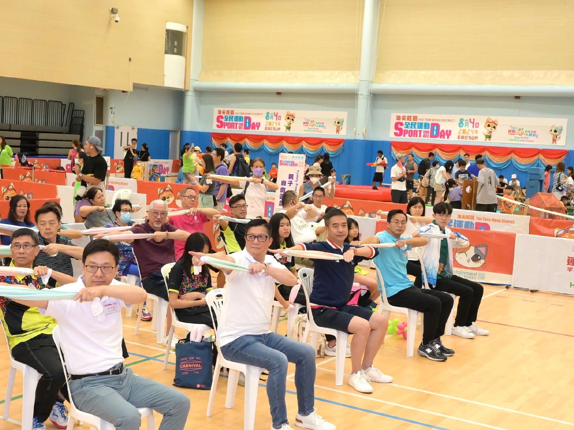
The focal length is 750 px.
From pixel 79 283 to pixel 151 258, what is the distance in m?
3.43

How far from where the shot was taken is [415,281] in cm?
976

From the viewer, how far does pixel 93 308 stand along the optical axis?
4.92 metres

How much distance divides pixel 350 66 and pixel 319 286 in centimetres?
2269

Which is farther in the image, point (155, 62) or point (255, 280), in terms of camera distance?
point (155, 62)

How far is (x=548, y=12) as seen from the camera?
25.6m

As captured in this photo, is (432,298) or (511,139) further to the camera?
(511,139)

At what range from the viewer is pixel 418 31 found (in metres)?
28.0

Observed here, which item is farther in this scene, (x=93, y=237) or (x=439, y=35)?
(x=439, y=35)

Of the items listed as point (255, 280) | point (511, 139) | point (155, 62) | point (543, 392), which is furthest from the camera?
point (155, 62)

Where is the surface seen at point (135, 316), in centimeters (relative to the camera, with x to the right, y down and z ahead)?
(-214, 143, 1035)

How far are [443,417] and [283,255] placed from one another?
2.19 meters

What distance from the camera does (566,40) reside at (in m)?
25.4

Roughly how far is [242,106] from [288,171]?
1892cm

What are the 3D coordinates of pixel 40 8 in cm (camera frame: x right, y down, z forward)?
(-921, -770, 2743)

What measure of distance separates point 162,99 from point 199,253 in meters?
27.9

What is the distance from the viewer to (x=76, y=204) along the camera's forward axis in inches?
524

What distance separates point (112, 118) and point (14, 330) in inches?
1060

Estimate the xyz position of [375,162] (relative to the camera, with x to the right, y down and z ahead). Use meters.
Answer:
(3.37, -2.02, 28.89)

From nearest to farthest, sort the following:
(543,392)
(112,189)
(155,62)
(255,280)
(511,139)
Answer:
(255,280)
(543,392)
(112,189)
(511,139)
(155,62)

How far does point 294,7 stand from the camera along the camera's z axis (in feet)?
101

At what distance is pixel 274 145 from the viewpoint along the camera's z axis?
1251 inches

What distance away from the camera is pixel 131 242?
9.00m
